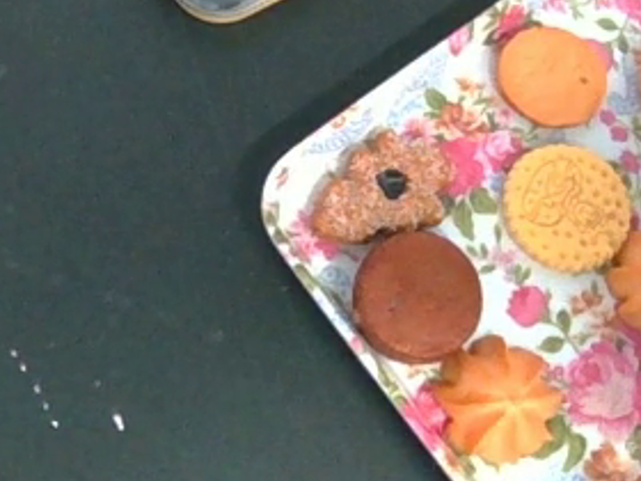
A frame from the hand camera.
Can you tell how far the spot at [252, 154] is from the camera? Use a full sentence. The camera's distance to the spot at [252, 154] comes out to 35.9 cm.
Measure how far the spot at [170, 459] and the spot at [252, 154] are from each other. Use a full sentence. The spot at [252, 154] lies at a distance from the spot at [170, 459] of about 11.0 cm.
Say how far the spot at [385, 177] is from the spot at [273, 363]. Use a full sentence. A straight line from the spot at [385, 177] to the spot at [273, 363] would be 7.6 cm long.
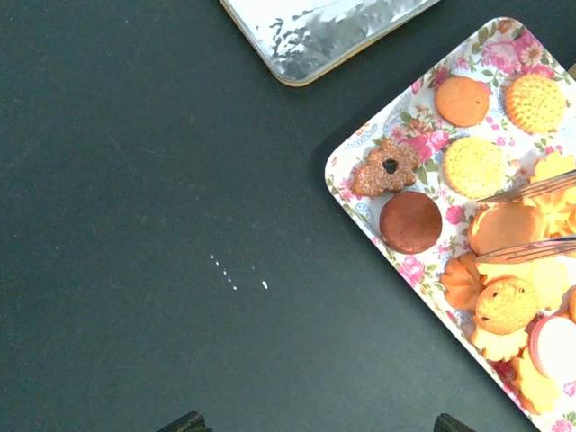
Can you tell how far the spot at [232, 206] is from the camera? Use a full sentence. The camera's distance to the spot at [232, 206] comes out to 28.1 cm.
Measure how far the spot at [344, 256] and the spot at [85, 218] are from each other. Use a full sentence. The spot at [85, 218] lies at a distance from the spot at [344, 256] of about 17.9 cm.
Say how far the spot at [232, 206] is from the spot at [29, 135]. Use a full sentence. A straight line from the spot at [232, 206] to the spot at [29, 135] would be 14.6 cm long.
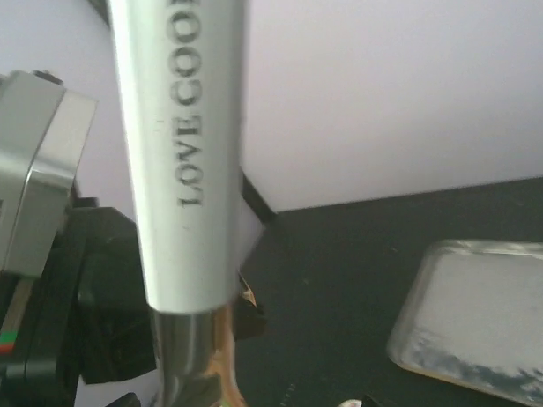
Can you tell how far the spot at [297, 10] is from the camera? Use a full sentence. The camera's distance to the spot at [297, 10] comes out to 55.3 cm.
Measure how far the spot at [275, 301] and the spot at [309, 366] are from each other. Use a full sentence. The spot at [309, 366] lies at a distance from the spot at [275, 301] of about 15.8 cm.
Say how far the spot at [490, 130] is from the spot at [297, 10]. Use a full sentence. A straight line from the spot at [490, 130] to the spot at [297, 10] would be 32.1 cm long.
